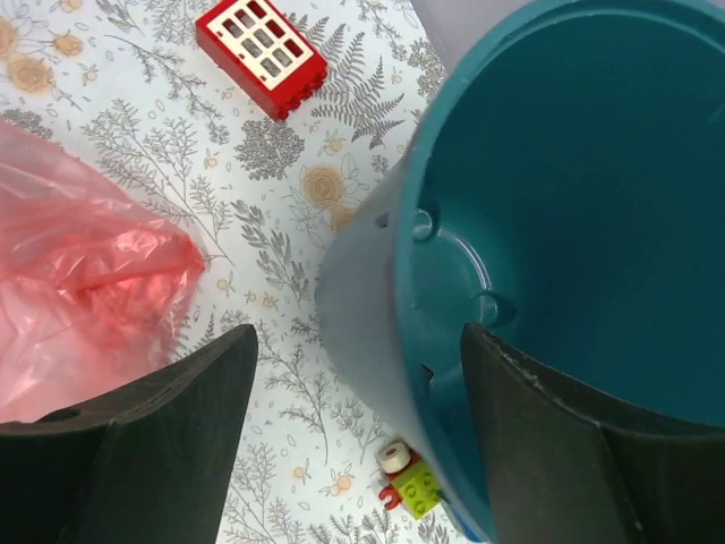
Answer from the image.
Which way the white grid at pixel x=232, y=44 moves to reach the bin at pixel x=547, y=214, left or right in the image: right.
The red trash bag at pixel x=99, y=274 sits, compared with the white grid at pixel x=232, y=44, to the left in the photo.
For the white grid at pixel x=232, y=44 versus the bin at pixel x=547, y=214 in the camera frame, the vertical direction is up.
